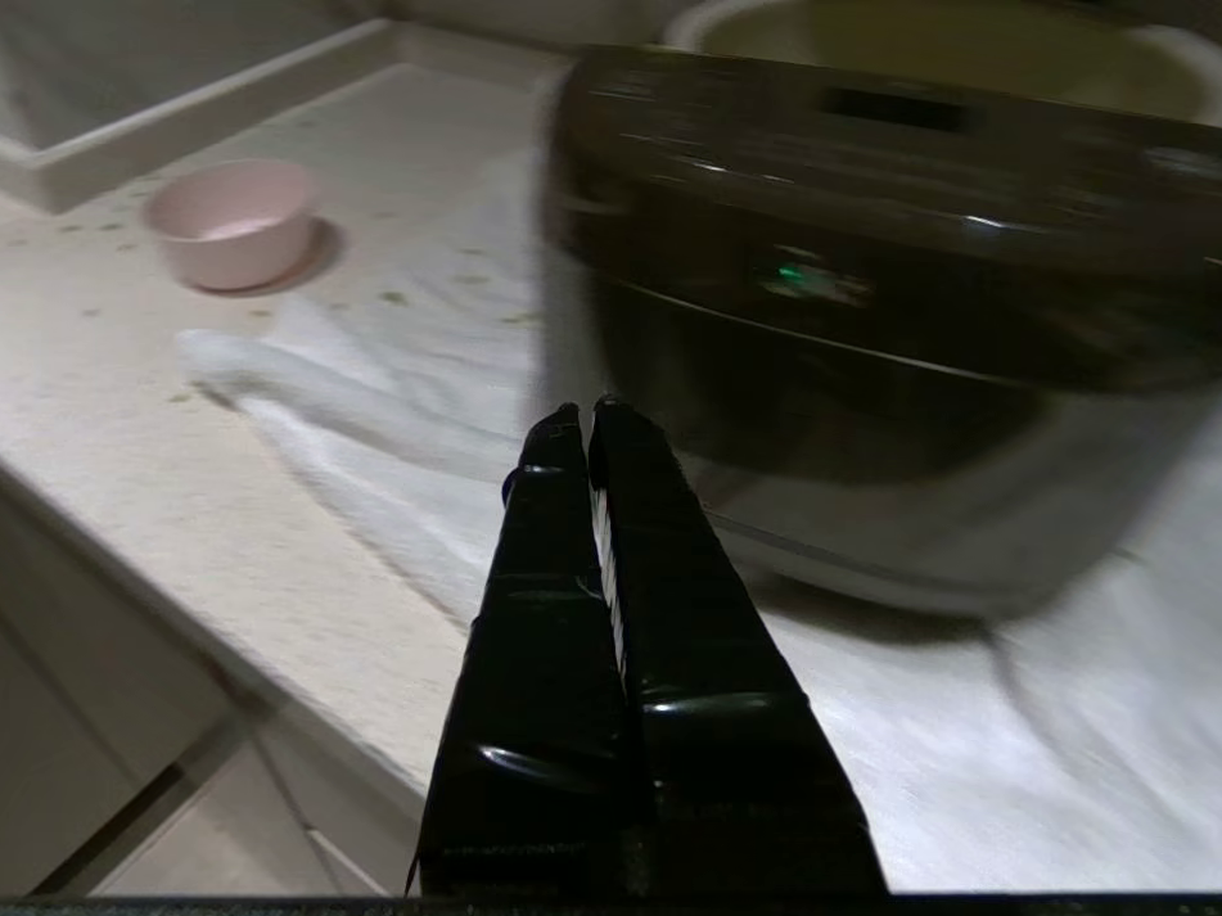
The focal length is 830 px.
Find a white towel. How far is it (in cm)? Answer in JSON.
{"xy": [1095, 747], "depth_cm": 30.6}
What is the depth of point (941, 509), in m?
0.28
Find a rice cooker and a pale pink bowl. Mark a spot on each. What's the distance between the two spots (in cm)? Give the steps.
Rice cooker: at (918, 287), depth ≈ 23.1 cm
Pale pink bowl: at (233, 255), depth ≈ 55.0 cm
Difference across the image ≈ 31.7 cm
Depth difference = 55.0 − 23.1 = 31.9 cm
Straight-line distance = √(difference across the image² + depth difference²) = √(31.7² + 31.9²) = 45.0 cm
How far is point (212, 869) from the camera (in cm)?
110.2
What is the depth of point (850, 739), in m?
0.31
